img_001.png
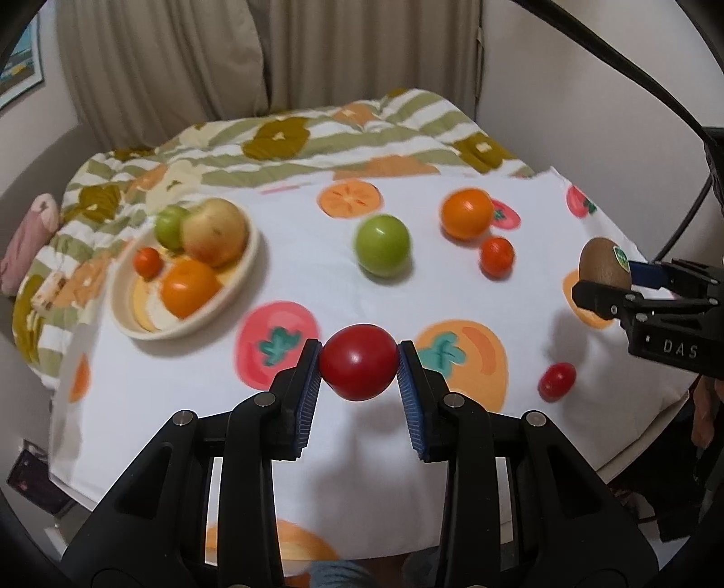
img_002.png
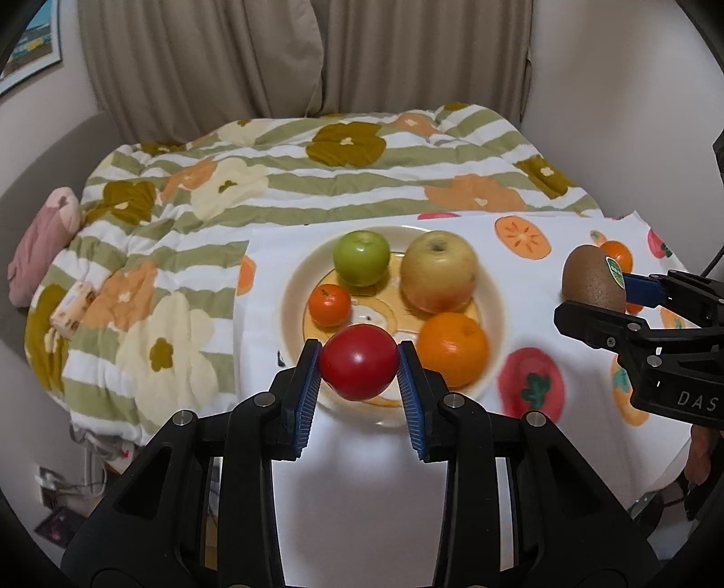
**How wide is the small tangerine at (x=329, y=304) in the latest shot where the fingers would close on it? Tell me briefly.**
roughly 0.04 meters

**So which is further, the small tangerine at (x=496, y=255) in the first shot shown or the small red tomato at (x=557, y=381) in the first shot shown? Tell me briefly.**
The small tangerine, I'd say.

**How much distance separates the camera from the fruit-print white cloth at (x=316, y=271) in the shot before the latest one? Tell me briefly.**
About 0.27 meters from the camera.

